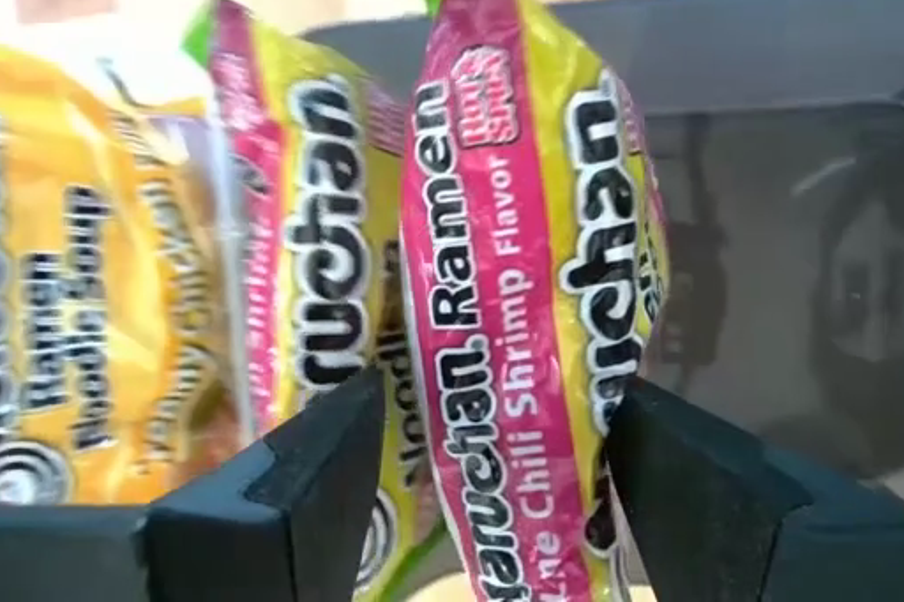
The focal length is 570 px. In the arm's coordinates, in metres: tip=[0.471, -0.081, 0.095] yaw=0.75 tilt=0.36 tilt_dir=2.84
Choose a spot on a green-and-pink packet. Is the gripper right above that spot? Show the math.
Green-and-pink packet: at (530, 267)
Spot straight below the gripper: (490, 389)
Offset right in the picture ≈ 0.008 m
Offset up in the picture ≈ 0.024 m
Picture right, in the arm's axes = (cos(yaw), sin(yaw)) = (cos(0.75), sin(0.75)) = (0.732, 0.682)
Picture up, in the arm's axes = (-sin(yaw), cos(yaw)) = (-0.682, 0.732)
Move = offset right × picture right + offset up × picture up = 0.008 × (0.732, 0.682) + 0.024 × (-0.682, 0.732) = (-0.011, 0.023) m
Goal = tip + move = (0.471, -0.081) + (-0.011, 0.023) = (0.460, -0.058) m
Distance to move = √((-0.011)² + 0.023²) = 0.025 m
Lined up (within 0.02 m)? 0.025 ≥ 0.02, so no
